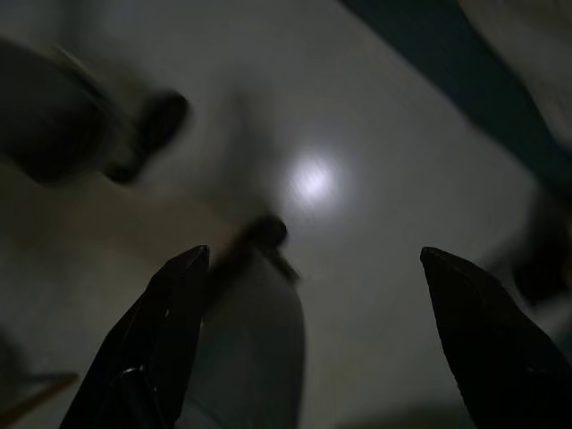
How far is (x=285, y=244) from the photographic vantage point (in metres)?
0.669

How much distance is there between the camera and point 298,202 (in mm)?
655

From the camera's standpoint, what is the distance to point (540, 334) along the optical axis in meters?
0.073

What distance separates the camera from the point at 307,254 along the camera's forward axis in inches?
26.21

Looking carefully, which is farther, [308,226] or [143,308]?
[308,226]

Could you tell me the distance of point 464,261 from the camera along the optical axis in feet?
0.323

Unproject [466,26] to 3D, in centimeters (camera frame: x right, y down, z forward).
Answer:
(21.7, -22.1, 43.2)

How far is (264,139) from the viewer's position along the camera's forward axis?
0.633 metres

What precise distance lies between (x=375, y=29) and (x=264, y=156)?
0.278m

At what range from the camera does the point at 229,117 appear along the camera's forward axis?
62.7 cm

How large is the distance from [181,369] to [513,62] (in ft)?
1.600

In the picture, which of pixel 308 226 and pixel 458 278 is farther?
pixel 308 226

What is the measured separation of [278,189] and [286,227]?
72 millimetres

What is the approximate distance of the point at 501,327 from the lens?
2.88 inches

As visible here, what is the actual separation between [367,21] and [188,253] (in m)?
0.600

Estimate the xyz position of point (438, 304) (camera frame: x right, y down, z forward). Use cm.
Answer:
(4.3, 2.6, 10.1)

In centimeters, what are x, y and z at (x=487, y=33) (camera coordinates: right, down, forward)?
(23.1, -20.2, 41.0)

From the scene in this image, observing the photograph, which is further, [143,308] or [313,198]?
[313,198]

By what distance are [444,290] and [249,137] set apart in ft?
1.863

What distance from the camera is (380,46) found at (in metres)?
0.608
